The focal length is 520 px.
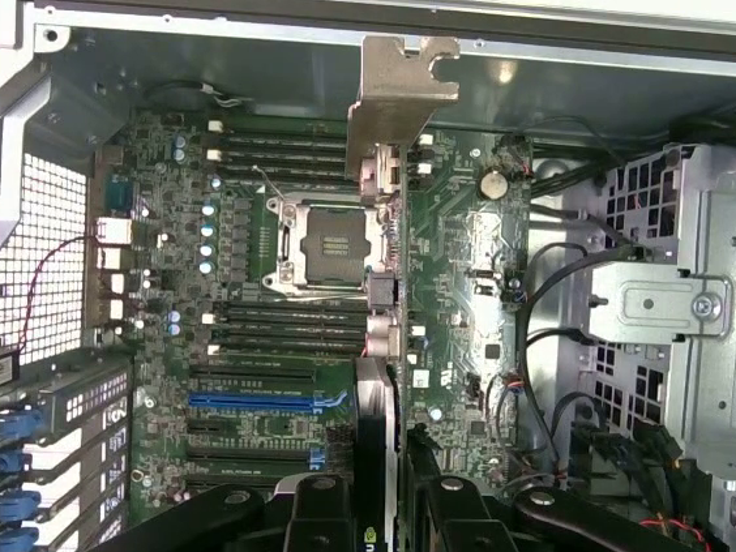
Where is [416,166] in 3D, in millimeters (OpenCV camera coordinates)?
(35, -78, 368)

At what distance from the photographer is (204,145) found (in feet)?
1.204

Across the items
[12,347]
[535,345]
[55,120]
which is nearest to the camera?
[12,347]

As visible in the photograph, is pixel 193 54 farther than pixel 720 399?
No

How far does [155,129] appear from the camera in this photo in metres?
0.366

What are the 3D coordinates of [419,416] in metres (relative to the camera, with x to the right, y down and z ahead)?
(0.038, 0.105, 0.380)

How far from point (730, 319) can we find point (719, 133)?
11.2 cm

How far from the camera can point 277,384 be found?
1.217 ft

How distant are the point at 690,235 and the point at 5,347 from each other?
374mm

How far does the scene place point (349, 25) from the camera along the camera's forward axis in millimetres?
226

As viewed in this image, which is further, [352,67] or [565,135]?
[565,135]

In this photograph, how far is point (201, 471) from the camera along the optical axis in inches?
14.56

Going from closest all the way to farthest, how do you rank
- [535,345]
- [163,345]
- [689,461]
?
[689,461] → [163,345] → [535,345]

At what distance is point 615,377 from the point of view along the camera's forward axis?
370mm

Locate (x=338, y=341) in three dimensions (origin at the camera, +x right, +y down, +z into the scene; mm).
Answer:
(-22, 48, 373)

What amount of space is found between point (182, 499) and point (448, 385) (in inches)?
8.32

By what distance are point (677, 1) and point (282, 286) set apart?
0.909ft

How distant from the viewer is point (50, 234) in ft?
0.930

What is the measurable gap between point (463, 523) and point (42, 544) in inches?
10.72

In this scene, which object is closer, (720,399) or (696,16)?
(696,16)

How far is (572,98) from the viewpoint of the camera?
11.69 inches

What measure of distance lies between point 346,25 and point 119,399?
279 mm

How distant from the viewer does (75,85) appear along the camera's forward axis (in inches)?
10.01
